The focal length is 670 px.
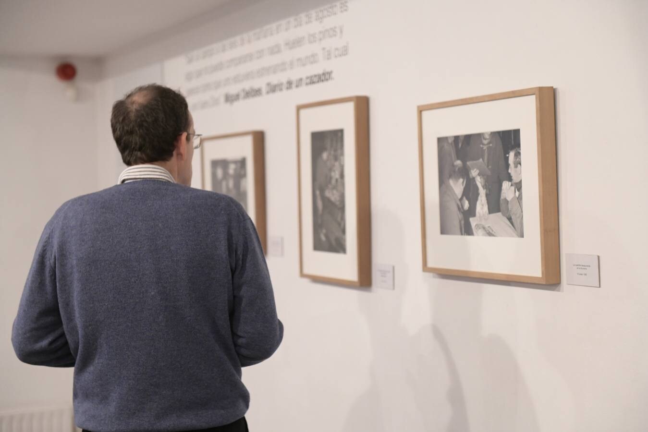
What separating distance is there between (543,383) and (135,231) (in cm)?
149

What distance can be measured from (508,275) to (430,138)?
646 mm

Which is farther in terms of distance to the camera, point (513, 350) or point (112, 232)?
point (513, 350)

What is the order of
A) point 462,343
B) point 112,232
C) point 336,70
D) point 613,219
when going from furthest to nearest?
point 336,70
point 462,343
point 613,219
point 112,232

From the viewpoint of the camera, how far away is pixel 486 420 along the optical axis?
2.56 m

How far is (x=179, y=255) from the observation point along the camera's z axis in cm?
173

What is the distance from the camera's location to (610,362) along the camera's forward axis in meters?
2.14

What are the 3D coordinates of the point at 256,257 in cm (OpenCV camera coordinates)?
(-18, 11, 182)

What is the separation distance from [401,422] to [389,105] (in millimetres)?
1394

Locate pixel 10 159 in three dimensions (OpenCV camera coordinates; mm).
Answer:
(-2538, -460, 5457)

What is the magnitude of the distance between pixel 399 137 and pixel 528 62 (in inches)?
28.1

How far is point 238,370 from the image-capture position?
188cm

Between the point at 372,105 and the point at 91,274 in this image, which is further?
the point at 372,105

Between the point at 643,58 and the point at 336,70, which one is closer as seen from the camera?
the point at 643,58

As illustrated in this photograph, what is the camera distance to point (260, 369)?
3928mm

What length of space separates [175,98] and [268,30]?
2.07 metres

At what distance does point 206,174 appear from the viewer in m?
4.29

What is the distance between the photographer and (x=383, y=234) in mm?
3041

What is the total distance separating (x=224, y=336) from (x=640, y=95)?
1419 millimetres

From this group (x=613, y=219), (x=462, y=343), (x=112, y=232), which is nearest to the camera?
(x=112, y=232)

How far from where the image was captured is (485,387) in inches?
101

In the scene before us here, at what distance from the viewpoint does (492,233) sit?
246 cm

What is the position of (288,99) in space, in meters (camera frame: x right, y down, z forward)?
(-0.19, -0.63, 3.64)
